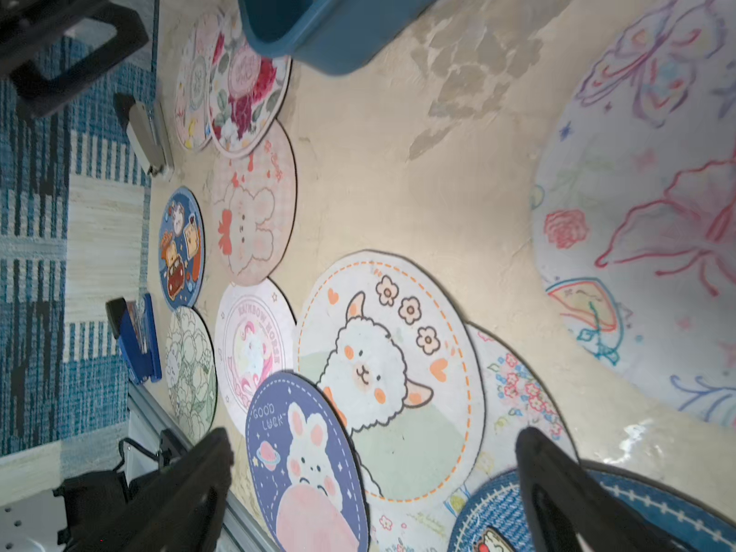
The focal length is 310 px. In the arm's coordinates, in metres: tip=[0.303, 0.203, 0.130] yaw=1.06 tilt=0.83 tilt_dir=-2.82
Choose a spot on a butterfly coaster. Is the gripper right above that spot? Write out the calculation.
Butterfly coaster: at (703, 215)
Where the gripper would land: (496, 375)
Gap right in the image ≈ 0.086 m
Gap up in the image ≈ 0.077 m
Image right, in the arm's axes = (cos(yaw), sin(yaw)) = (cos(1.06), sin(1.06)) = (0.489, 0.872)
Image up, in the arm's axes = (-sin(yaw), cos(yaw)) = (-0.872, 0.489)
Move = gap right × image right + gap up × image up = 0.086 × (0.489, 0.872) + 0.077 × (-0.872, 0.489) = (-0.025, 0.113) m
Goal = tip + move = (0.303, 0.203) + (-0.025, 0.113) = (0.278, 0.316) m
Length of the move = √((-0.025)² + 0.113²) = 0.116 m
Lined up (within 0.02 m)? 0.116 ≥ 0.02, so no
